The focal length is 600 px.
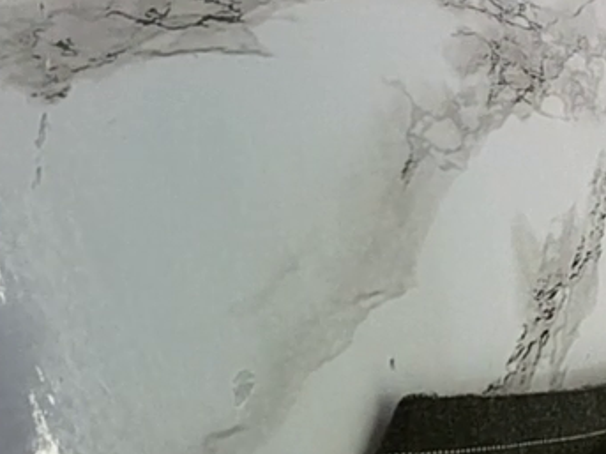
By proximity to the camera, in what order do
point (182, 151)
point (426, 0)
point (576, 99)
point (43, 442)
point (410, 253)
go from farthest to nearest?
point (576, 99) > point (426, 0) > point (410, 253) > point (182, 151) > point (43, 442)

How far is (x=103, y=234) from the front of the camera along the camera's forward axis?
0.312 feet

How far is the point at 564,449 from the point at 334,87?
0.10 m

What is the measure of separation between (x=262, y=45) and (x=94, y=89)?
0.04 metres

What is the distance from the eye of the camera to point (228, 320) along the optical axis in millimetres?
104

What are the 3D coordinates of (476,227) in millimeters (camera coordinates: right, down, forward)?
(42, 0, 141)

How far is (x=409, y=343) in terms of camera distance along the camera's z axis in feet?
0.40

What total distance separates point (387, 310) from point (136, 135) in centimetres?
6.1

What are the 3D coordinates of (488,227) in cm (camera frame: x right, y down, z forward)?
(4.6, 0.0, 14.3)

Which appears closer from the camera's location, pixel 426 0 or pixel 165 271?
pixel 165 271

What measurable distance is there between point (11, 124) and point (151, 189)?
0.03 metres

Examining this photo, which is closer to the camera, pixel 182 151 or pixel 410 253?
pixel 182 151

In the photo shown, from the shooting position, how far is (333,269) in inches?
4.61

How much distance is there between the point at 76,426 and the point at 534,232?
0.12m

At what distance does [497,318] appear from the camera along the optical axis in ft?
0.46

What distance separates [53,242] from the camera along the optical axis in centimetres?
9.1

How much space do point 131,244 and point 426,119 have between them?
0.08m

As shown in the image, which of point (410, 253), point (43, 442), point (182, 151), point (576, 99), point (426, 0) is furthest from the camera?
point (576, 99)

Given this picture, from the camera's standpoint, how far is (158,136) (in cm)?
10.4

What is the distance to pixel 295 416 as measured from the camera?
106mm

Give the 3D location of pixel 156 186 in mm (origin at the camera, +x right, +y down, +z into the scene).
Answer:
(-26, -7, 102)

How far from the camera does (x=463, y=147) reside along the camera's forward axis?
145mm

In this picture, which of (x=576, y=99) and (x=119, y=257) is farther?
(x=576, y=99)
